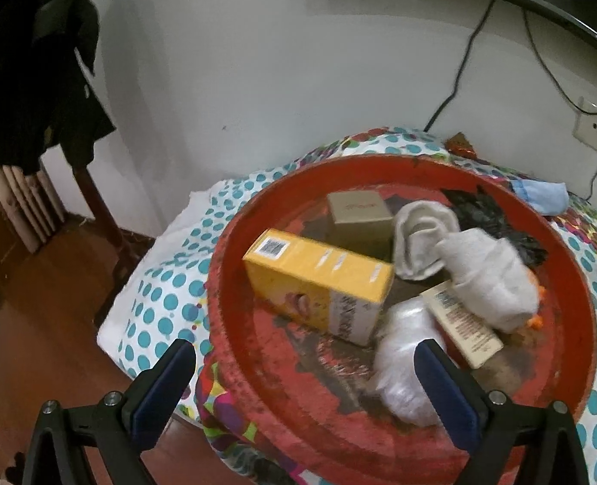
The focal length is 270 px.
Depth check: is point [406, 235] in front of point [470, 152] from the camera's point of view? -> Yep.
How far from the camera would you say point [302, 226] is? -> 0.259 m.
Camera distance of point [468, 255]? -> 0.128 m.
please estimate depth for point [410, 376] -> 0.104 m.
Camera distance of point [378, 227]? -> 0.193 m.
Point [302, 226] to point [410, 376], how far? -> 0.180 m.
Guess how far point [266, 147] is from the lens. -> 0.578 m.
